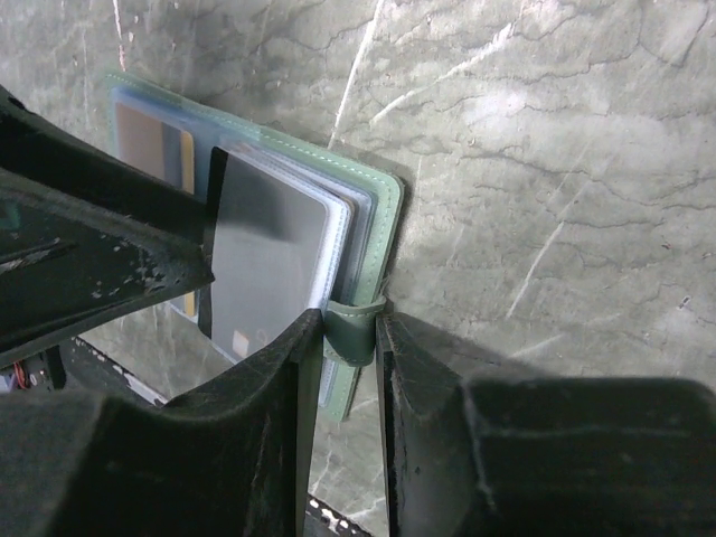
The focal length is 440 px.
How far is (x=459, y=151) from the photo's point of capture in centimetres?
12.3

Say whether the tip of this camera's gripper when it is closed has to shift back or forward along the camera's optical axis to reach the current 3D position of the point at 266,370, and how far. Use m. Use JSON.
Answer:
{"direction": "back", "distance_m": 0.057}

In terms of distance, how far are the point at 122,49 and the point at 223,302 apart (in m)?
0.125

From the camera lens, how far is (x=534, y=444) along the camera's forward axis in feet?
0.101

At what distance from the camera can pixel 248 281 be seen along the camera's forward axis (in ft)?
0.548

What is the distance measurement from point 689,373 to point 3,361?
177mm

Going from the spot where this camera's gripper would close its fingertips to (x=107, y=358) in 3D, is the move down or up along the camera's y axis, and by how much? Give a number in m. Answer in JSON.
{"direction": "down", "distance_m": 0.047}

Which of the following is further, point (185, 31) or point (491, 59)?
point (185, 31)

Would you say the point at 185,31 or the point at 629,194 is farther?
the point at 185,31

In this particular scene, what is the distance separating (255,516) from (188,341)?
0.585ft

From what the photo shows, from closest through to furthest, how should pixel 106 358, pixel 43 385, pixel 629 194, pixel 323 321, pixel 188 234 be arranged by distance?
1. pixel 629 194
2. pixel 323 321
3. pixel 188 234
4. pixel 106 358
5. pixel 43 385

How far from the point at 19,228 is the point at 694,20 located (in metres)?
0.163

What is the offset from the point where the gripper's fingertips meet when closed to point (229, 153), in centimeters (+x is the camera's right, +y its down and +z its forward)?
(-4.6, -5.7, 0.7)

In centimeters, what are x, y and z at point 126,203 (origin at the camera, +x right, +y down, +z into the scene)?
(-9.0, -2.3, 16.4)

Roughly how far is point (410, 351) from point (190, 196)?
117 mm

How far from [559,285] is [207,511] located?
0.098m

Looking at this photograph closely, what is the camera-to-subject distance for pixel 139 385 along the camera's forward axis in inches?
10.99

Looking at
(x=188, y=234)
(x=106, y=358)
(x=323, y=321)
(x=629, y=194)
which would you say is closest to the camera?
(x=629, y=194)

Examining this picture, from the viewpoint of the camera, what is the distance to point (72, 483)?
3.0 centimetres

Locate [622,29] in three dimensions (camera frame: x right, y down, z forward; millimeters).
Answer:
(56, -51, 95)

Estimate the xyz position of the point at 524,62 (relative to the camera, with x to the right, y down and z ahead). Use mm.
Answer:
(39, -50, 107)

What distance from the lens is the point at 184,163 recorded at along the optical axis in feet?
0.575

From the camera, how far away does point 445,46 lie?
0.117 metres

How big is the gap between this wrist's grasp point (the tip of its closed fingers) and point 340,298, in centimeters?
0.8

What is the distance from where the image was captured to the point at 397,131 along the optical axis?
5.18 inches

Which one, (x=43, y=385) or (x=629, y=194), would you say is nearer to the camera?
(x=629, y=194)

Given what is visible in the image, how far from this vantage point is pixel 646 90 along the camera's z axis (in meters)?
0.095
